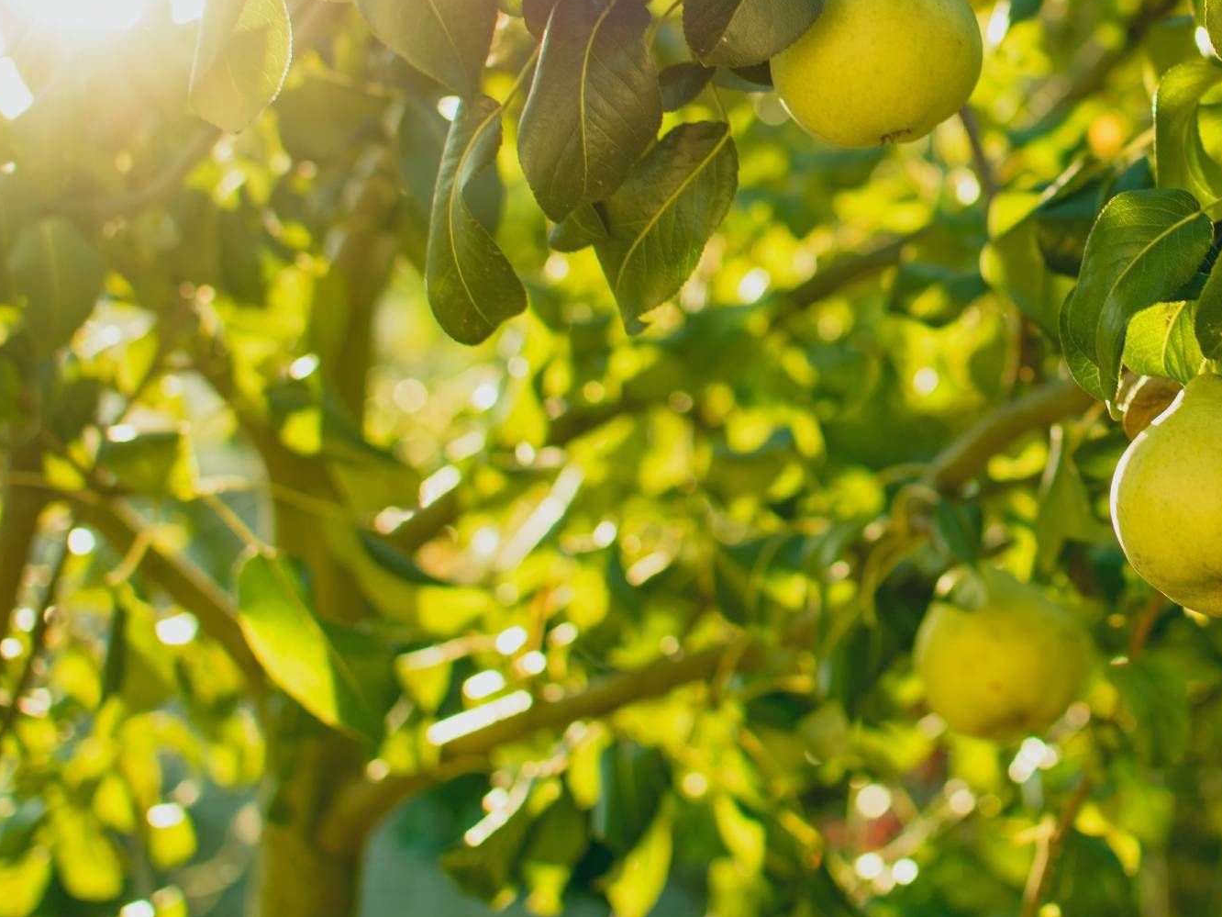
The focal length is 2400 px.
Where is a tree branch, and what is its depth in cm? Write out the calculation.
Position in the image: (516, 728)
Endpoints: (318, 833), (745, 643)
Size in the image = √((745 - 318)² + (833 - 643)²) = 467 px
Real size ≈ 27.9 cm
Depth = focal length · real size / size in the image = 2400 · 27.9 / 467 = 143.4 cm
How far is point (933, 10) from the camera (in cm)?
82.3
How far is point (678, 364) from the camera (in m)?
1.519
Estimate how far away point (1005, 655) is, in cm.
120.1
